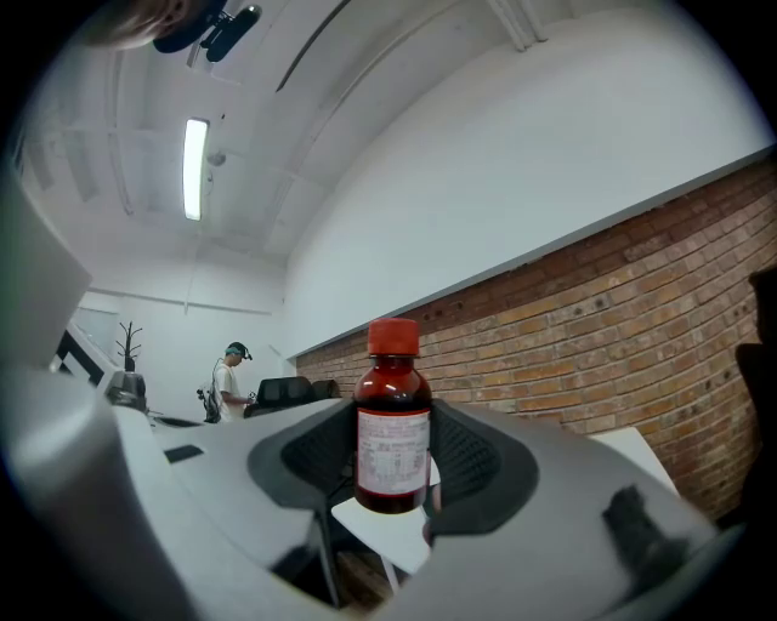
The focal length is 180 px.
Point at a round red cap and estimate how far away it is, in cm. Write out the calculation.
Location: (390, 337)
Edges: (368, 336), (418, 336)
Size in pixels = 418 − 368 = 50 px
Physical size ≈ 3.0 cm
Depth = focal length × physical size / size in pixels = 180 × 3.0 / 50 = 10.8 cm
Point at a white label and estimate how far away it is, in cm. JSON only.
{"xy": [392, 443], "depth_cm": 8.9}
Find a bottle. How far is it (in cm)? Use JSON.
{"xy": [392, 398], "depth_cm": 9.7}
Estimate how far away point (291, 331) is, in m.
2.243
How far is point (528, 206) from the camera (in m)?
0.512
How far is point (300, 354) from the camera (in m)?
2.100
